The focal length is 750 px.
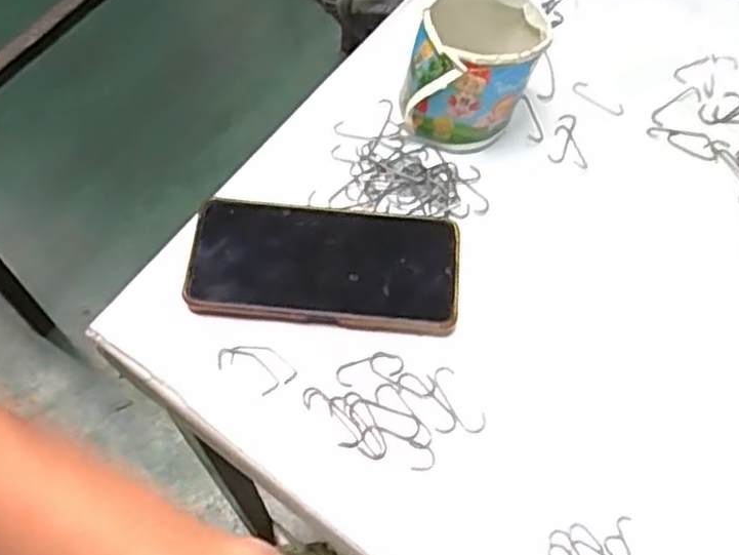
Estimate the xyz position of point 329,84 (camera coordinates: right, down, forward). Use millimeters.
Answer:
(-30, -146, 567)

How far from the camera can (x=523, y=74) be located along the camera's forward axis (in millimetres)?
489

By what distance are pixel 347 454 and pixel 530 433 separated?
0.349 ft

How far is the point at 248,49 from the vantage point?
5.733 ft

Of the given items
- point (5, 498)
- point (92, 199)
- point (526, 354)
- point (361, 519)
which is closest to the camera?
point (5, 498)

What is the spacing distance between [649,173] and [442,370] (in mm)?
210

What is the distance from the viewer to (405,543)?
41.6cm

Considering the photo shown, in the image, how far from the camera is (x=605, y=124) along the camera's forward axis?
1.810ft

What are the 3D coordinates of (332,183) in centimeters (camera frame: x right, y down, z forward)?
(-2.6, -6.5, 51.5)

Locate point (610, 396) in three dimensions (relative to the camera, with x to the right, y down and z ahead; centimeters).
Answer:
(14.3, 7.1, 45.6)

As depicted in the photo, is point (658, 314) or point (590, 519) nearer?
point (590, 519)

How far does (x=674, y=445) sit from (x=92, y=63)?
5.014 feet

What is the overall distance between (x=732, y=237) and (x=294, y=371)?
0.301 meters

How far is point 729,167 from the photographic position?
21.04 inches

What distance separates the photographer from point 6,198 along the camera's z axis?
154.2 centimetres

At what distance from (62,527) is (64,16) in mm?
1146

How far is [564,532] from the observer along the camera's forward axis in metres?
0.419

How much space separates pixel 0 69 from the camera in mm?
1179

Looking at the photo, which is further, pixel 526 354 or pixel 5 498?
pixel 526 354

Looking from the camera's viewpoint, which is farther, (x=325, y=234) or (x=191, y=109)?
(x=191, y=109)

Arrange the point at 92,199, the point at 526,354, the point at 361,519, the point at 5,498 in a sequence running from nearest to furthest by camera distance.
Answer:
the point at 5,498
the point at 361,519
the point at 526,354
the point at 92,199

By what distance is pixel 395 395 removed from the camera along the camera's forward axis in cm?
45.0

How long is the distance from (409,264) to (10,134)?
1.375 metres
